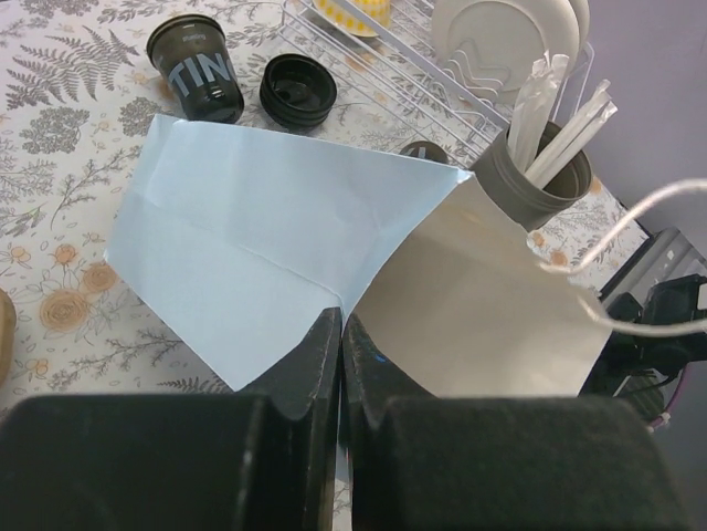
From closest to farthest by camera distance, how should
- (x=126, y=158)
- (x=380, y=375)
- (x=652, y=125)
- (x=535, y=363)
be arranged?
(x=380, y=375) → (x=535, y=363) → (x=126, y=158) → (x=652, y=125)

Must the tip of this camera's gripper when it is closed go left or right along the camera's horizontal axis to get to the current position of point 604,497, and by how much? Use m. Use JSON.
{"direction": "right", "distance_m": 0.019}

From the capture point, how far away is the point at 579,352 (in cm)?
25.7

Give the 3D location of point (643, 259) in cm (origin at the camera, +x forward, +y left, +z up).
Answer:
(65.5, -45.6, 1.5)

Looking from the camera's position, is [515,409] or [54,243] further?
[54,243]

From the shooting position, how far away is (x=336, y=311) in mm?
144

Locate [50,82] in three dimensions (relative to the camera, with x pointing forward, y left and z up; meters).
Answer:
(0.470, 0.324, 0.205)

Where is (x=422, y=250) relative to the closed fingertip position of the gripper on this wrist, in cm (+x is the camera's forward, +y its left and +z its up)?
(9.2, -4.5, 2.8)

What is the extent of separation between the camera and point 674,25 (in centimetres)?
58.3

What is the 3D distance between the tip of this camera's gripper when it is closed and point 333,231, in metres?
0.033

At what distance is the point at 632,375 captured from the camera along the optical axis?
1.773ft

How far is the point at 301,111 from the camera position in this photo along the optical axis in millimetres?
506

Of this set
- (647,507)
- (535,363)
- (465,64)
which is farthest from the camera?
(465,64)

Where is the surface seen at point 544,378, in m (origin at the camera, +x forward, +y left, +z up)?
(0.254, -0.117, -0.064)

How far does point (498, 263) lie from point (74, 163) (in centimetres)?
43.1

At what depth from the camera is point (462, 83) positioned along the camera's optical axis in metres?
0.629

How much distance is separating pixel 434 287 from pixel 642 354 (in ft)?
1.265

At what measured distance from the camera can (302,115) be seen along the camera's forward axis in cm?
50.9

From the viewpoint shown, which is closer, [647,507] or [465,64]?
[647,507]

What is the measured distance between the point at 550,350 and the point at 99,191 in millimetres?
436

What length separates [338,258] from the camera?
15.3 centimetres

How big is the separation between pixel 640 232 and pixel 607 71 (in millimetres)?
257

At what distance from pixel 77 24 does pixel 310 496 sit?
63.5cm

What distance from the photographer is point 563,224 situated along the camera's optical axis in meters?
0.633

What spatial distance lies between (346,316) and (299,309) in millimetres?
28

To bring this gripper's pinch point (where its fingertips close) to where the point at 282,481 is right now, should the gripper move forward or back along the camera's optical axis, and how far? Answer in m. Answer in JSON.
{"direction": "back", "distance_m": 0.105}

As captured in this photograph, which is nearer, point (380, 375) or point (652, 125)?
point (380, 375)
